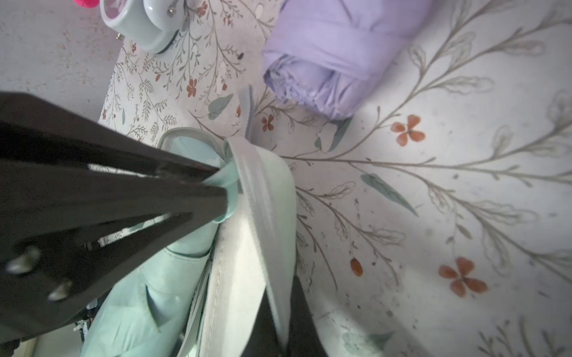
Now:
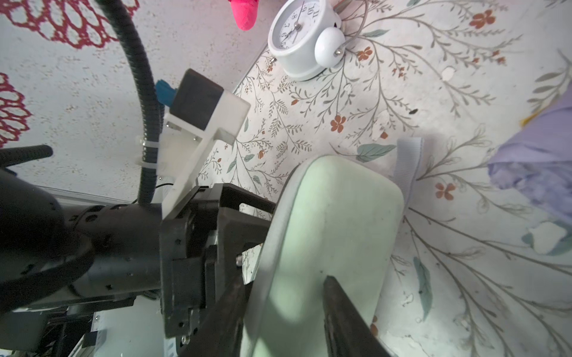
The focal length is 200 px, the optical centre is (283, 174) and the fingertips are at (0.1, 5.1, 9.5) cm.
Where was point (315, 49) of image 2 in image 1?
[145, 10]
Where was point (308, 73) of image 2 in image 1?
[158, 42]
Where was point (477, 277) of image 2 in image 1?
[294, 190]
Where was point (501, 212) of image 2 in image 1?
[301, 127]
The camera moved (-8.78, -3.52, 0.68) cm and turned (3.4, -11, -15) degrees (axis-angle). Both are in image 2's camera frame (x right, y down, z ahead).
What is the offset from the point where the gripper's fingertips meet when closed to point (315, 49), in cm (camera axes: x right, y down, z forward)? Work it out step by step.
Match in image 1: (145, 10)
Lens distortion: small
With the camera's turn undone = (145, 10) rotated by (-3.4, 11, 15) degrees = (238, 20)
Shift in x = 238 − 315 = -77 px
Pixels from centre = 238 − 283 = -45 px
Depth = (focal length × move right − pixels from centre × move ahead) ÷ shift = (200 × (-8.78) − (-45) × 0.68) ÷ (-77) = (-1756 − (-30.6)) ÷ (-77) = -1725.4 ÷ (-77) = 22.4 cm
Right of the camera ≈ 3.6 cm
Down from the camera ≈ -13.1 cm
From the fingertips = (right, down, depth) − fingertips = (3.6, -13.1, 22.4) − (0.1, 5.1, 9.5) = (3.5, -18.2, 12.9) cm
Between the fingers? no
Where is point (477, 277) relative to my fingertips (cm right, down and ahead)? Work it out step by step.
Match in image 1: (294, 190)
Lens distortion: small
With the camera's turn undone = (294, 190) rotated by (-3.4, 11, 15) degrees = (327, 210)
Shift in x = 327 − 477 = -150 px
Pixels from centre = 327 − 283 = 44 px
Depth = (focal length × move right − pixels from centre × move ahead) ÷ shift = (200 × (-8.78) − 44 × 0.68) ÷ (-150) = (-1756 − 29.92) ÷ (-150) = -1785.92 ÷ (-150) = 11.9 cm
Right of the camera ≈ 11.6 cm
Down from the camera ≈ 5.7 cm
From the fingertips = (right, down, depth) − fingertips = (11.6, 5.7, 11.9) − (0.1, 5.1, 9.5) = (11.5, 0.6, 2.4) cm
Between the fingers? no
